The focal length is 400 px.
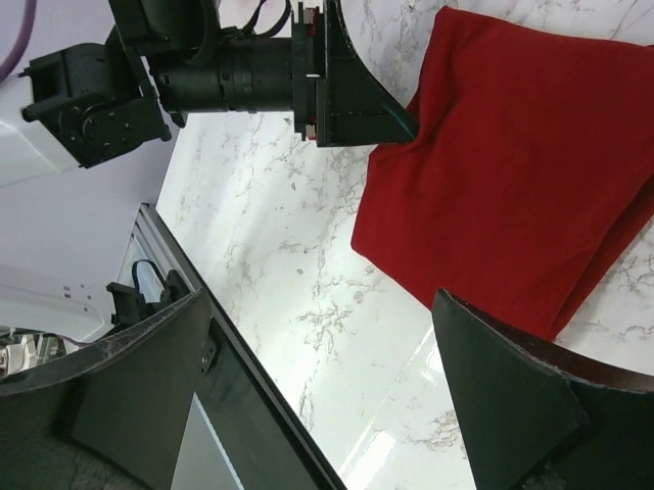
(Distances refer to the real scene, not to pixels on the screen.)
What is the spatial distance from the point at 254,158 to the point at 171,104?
24.4 cm

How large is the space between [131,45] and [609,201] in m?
0.33

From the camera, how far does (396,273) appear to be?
349mm

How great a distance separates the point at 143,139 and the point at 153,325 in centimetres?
24.1

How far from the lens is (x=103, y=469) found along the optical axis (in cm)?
7.9

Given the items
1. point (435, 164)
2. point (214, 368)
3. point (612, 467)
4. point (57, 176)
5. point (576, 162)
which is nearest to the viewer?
point (612, 467)

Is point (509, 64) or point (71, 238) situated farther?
point (71, 238)

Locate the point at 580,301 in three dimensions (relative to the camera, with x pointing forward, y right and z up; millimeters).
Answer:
(256, 166, -36)

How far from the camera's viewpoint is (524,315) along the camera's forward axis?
27.1cm

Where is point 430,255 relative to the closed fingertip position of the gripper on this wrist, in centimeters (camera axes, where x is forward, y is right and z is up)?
(17.7, 8.8, 1.3)

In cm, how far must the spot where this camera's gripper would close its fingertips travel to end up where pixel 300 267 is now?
32.4

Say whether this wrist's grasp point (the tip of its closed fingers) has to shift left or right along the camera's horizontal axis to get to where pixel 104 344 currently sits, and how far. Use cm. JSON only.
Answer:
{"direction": "left", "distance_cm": 5.1}

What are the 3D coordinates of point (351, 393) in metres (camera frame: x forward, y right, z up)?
(0.407, 0.027, -0.151)

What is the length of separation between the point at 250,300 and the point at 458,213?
32.0 cm

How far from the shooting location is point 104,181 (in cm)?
75.6

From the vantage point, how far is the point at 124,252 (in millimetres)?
863

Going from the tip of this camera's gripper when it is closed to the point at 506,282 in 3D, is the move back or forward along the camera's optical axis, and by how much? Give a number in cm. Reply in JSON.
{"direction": "forward", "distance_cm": 13.8}

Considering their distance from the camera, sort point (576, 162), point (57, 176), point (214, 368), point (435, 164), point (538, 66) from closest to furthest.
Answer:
point (576, 162), point (538, 66), point (435, 164), point (214, 368), point (57, 176)

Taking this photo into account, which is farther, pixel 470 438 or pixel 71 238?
pixel 71 238

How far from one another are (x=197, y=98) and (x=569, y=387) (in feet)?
1.01

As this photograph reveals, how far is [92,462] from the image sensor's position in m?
0.07

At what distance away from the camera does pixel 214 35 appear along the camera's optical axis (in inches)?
10.89

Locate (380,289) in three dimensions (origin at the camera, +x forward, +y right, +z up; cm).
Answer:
(38.9, 5.4, -4.2)

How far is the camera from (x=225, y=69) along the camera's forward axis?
0.29 m

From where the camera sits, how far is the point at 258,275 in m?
0.53

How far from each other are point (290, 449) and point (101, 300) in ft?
0.99

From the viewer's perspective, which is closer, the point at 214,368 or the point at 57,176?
the point at 214,368
